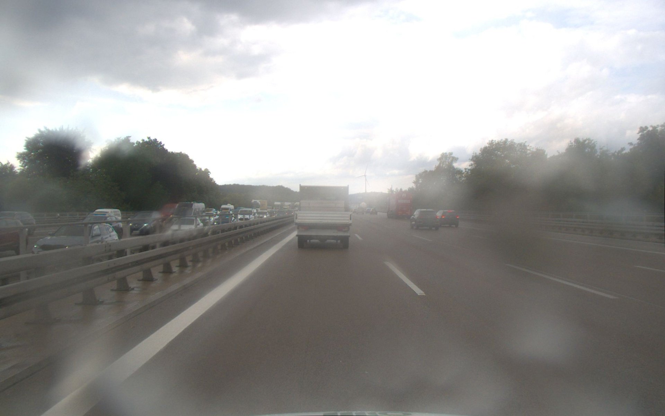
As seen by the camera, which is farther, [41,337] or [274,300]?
[274,300]

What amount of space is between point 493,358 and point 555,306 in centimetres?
382

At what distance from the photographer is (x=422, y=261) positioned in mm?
16411

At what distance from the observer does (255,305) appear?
8834 millimetres

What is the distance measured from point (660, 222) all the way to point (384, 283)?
82.6 feet

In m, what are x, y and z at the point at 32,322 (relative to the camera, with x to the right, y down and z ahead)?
(-3.64, 1.34, 6.67)

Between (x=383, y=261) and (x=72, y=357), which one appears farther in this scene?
(x=383, y=261)

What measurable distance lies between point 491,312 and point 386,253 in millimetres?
10928

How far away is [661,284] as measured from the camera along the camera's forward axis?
38.9 ft

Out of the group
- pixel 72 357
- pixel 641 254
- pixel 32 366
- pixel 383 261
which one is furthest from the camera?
pixel 641 254

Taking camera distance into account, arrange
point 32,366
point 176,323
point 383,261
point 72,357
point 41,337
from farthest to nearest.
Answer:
point 383,261 > point 176,323 > point 41,337 > point 72,357 > point 32,366

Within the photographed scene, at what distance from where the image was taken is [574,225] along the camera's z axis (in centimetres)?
4057

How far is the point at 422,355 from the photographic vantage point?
231 inches

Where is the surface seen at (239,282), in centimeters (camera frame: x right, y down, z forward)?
(-200, 151, 1138)

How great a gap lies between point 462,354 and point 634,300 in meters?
5.38

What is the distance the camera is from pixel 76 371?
17.1 feet

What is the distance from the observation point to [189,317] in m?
7.76

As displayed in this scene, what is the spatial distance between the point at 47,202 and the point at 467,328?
81.9 meters

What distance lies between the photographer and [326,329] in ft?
23.2

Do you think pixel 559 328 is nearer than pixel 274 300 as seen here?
Yes

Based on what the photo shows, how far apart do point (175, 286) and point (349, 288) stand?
10.6ft

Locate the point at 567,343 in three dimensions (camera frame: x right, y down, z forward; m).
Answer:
(2.67, 1.53, 6.50)

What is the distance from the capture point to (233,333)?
6830 mm
